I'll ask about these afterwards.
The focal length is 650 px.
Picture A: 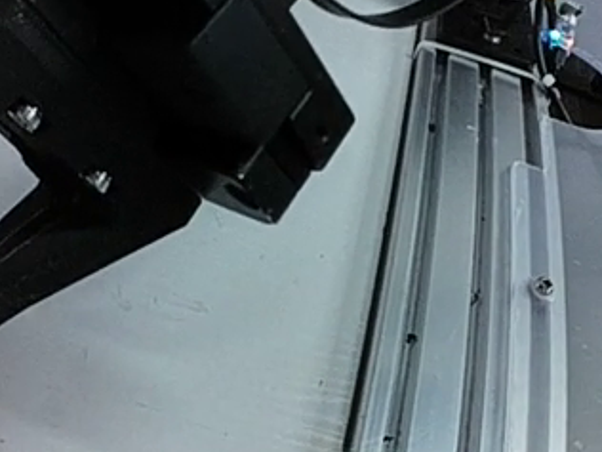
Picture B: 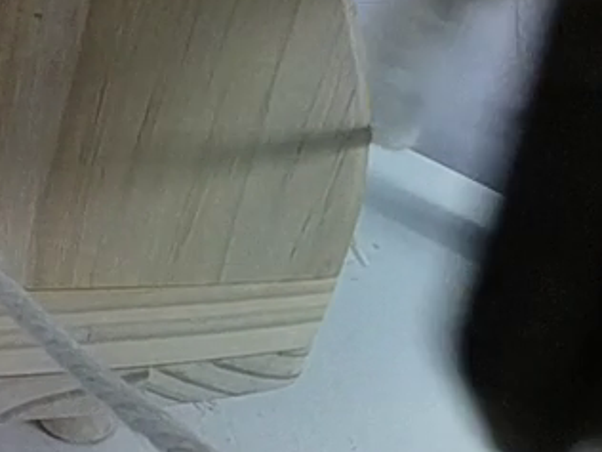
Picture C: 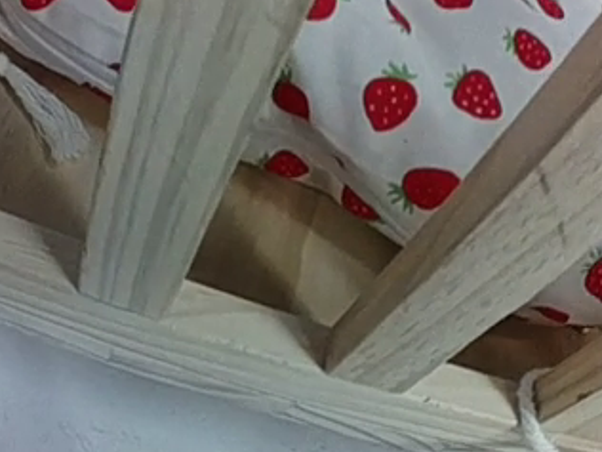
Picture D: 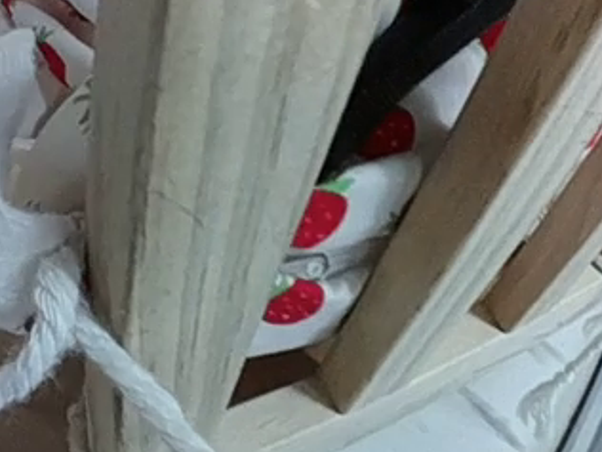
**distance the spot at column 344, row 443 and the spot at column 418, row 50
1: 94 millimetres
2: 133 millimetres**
2

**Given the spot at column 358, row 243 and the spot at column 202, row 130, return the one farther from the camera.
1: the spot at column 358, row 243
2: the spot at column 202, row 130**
1

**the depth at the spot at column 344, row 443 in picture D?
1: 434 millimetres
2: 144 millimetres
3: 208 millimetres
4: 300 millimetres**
3

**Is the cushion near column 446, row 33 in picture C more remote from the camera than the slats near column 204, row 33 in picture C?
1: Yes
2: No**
1

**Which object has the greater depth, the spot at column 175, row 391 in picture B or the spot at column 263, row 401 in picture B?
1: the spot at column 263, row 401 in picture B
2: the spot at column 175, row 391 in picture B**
1

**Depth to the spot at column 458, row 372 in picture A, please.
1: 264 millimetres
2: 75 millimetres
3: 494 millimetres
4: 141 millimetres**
1

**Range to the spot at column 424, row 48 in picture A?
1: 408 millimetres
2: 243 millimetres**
1

